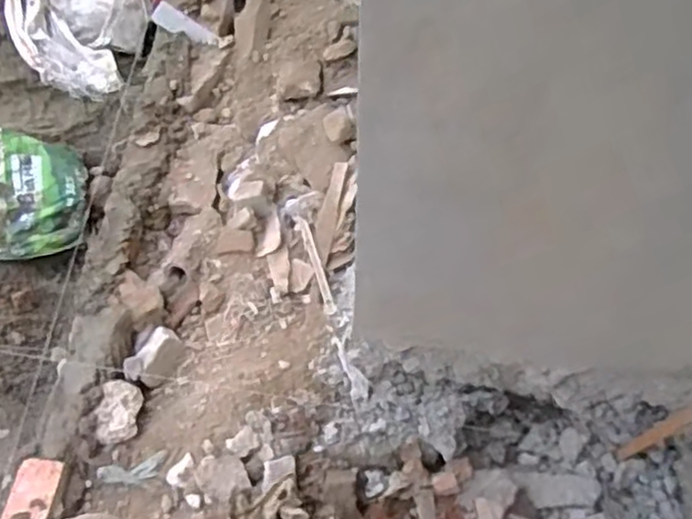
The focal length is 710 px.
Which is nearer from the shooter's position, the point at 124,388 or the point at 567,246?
the point at 567,246

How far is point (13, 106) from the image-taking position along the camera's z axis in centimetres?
177.5

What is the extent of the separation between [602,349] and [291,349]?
559mm

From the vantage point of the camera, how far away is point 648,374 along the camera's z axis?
4.082 feet

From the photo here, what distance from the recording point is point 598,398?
4.298 feet

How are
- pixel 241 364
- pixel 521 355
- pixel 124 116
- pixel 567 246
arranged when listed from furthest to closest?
pixel 124 116 > pixel 241 364 > pixel 521 355 > pixel 567 246

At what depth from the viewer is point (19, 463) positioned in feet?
4.174

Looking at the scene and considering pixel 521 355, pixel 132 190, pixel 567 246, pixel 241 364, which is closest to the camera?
pixel 567 246

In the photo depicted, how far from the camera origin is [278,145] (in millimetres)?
1617

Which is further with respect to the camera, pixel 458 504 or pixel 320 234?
pixel 320 234

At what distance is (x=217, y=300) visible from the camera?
1481 millimetres

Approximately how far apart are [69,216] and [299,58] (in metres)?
0.679

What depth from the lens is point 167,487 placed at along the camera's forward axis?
4.237 ft

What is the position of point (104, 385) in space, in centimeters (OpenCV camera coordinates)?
(-47.4, 24.7, 136.4)

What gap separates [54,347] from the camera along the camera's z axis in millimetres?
1579

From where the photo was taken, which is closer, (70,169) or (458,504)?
(458,504)

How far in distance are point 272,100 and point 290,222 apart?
1.233 ft

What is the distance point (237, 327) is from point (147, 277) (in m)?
0.258

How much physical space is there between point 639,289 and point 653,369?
12.12 inches

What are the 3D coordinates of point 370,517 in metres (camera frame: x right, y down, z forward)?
(0.044, 0.471, 1.300)

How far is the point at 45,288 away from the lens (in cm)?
160.8

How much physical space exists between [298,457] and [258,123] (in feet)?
2.635

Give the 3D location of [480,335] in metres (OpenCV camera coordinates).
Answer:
(0.220, 0.125, 1.184)
